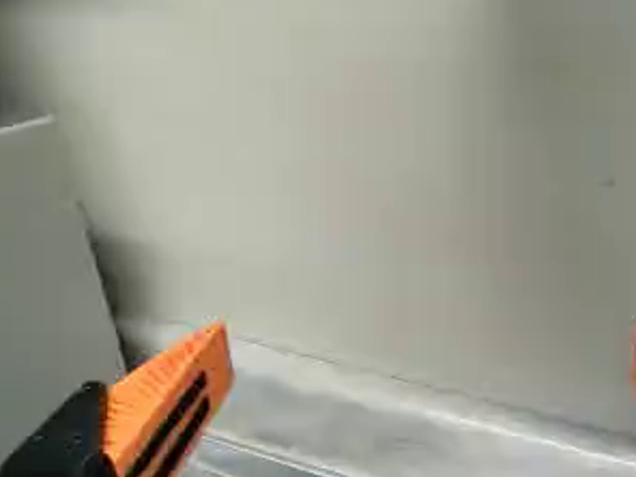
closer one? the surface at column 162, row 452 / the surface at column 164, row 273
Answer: the surface at column 162, row 452
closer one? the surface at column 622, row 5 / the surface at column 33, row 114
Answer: the surface at column 622, row 5
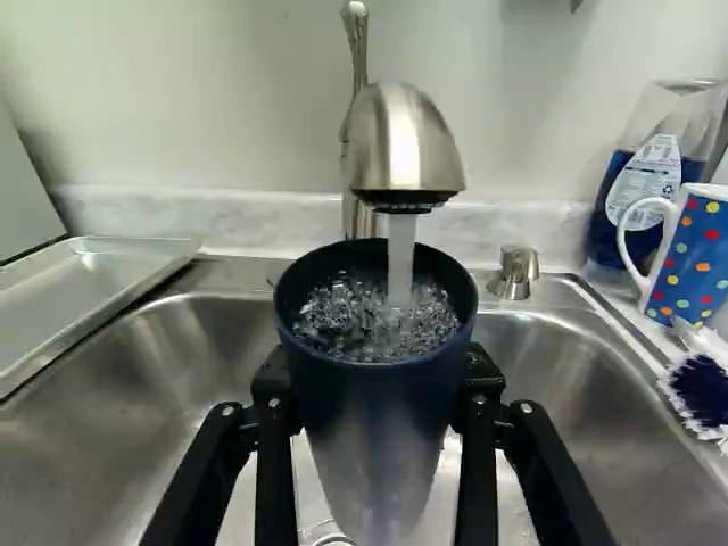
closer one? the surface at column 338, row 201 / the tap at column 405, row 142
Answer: the tap at column 405, row 142
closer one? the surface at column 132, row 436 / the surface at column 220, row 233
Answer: the surface at column 132, row 436
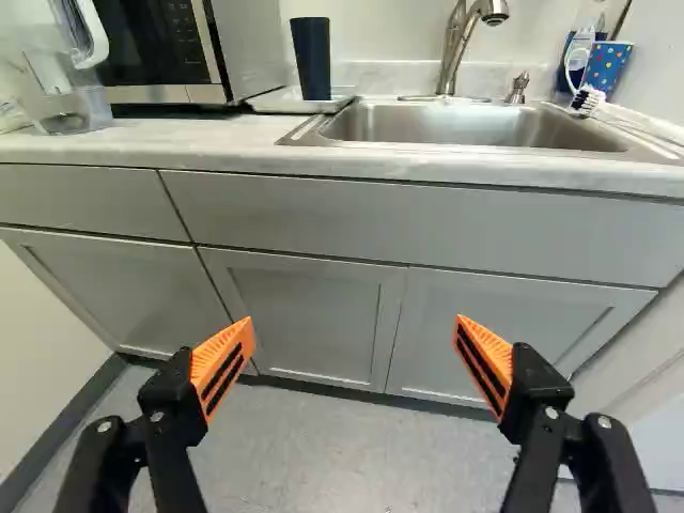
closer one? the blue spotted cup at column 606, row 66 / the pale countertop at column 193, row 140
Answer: the pale countertop
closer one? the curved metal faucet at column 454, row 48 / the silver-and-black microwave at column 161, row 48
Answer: the silver-and-black microwave
